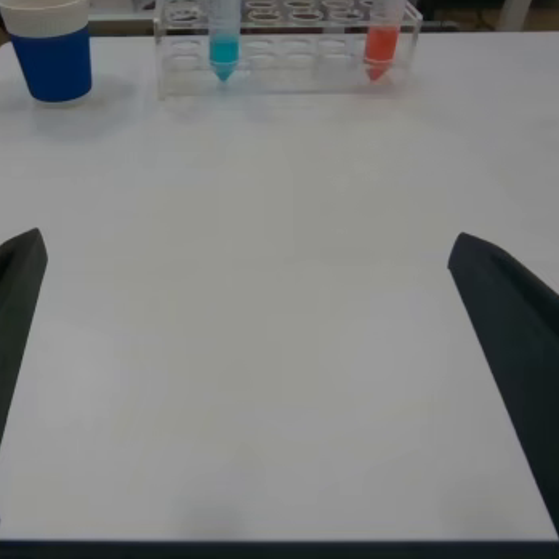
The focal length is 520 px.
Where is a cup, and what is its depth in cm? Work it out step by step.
Pixel: (44, 8)
Endpoints: (13, 44), (88, 42)
Size in the image = sqrt((88 - 13)^2 + (44 - 42)^2) = 75 px
True size ≈ 6.5 cm
Distance = focal length * true size / size in the image = 520 * 6.5 / 75 = 45.1 cm
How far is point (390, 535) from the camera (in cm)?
21.4
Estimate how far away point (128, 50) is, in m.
0.585
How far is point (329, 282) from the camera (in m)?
0.319
